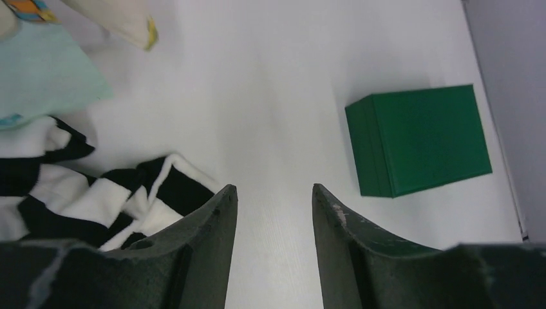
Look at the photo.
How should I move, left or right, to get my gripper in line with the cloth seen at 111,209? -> Left.
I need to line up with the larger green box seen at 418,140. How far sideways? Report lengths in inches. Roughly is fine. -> 9 in to the right.
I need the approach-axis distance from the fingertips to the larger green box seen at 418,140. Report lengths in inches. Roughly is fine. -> 9 in.
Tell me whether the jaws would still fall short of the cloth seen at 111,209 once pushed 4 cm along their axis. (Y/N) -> Y.
